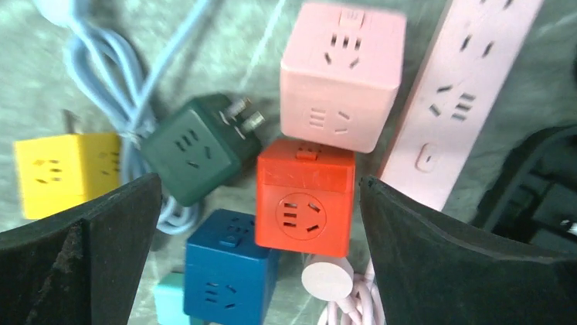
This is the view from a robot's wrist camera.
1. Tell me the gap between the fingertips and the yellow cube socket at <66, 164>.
roughly 16.2cm
